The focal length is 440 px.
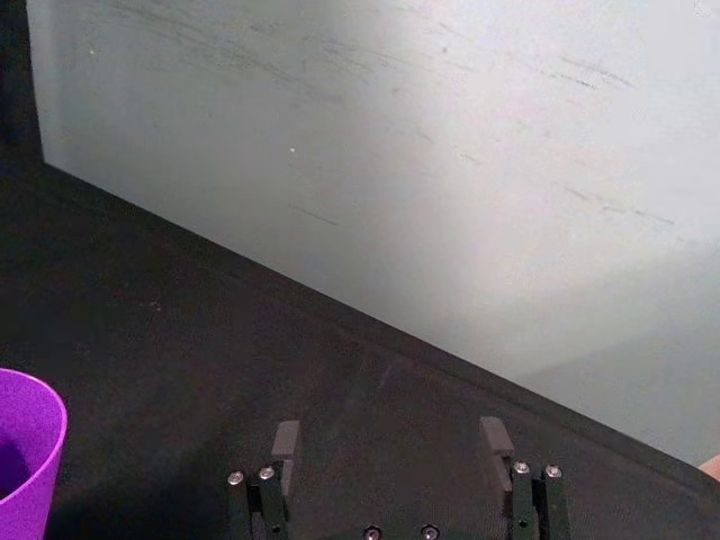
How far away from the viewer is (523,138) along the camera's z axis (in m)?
0.598

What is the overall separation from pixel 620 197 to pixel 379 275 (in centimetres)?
36.6

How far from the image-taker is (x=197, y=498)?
235 millimetres

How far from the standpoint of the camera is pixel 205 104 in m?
0.729

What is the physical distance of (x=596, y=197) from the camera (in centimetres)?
59.5

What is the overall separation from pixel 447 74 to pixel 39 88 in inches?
29.55

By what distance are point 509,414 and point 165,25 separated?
75.2cm

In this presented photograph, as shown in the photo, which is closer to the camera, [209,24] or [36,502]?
[36,502]

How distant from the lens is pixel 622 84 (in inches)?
21.27

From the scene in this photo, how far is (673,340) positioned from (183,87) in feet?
2.794

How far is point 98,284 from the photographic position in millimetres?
346

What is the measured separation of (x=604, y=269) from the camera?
62.6cm

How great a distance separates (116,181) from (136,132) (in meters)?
0.120

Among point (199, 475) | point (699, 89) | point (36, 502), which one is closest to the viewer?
point (36, 502)

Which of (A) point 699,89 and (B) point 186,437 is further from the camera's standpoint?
(A) point 699,89

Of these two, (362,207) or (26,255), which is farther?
(362,207)

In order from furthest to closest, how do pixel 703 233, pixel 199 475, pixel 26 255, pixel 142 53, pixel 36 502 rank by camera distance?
pixel 142 53 → pixel 703 233 → pixel 26 255 → pixel 199 475 → pixel 36 502

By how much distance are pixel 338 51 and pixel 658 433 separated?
2.506ft

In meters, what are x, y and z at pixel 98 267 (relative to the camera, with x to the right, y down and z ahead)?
(-0.215, -0.003, 0.363)

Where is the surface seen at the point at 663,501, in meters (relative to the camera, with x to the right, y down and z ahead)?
(0.226, 0.172, 0.326)

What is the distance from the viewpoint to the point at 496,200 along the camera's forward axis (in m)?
0.639

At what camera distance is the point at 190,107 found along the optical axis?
2.427 feet

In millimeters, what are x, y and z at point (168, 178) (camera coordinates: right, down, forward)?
(-349, -169, 806)
